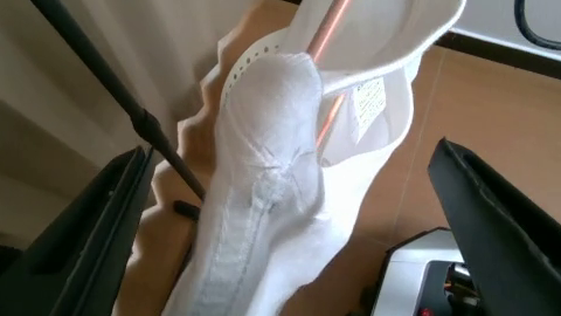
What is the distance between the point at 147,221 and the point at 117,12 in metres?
0.73

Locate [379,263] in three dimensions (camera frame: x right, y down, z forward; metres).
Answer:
(0.317, 0.342, 1.225)

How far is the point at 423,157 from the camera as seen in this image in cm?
133.6

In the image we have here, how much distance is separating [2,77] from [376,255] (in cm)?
109.0

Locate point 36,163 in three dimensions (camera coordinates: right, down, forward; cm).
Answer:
(-48.4, 1.0, 72.9)

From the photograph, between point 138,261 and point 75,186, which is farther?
point 138,261

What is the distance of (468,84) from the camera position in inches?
55.87

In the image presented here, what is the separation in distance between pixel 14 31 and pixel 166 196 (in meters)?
0.81

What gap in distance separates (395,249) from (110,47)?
2.758ft

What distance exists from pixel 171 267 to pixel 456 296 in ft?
2.82

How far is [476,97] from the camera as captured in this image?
1.40 m

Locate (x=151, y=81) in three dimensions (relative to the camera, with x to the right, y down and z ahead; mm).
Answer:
(-349, -206, 1018)

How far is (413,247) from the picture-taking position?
992 mm

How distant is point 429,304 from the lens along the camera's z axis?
1.00m

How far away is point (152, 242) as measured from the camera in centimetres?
126.2

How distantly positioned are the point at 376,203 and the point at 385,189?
0.190 feet

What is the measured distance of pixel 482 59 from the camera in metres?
1.45

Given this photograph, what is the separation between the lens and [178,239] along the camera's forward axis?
4.154 feet

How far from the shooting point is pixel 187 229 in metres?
1.27

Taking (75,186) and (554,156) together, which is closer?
(75,186)
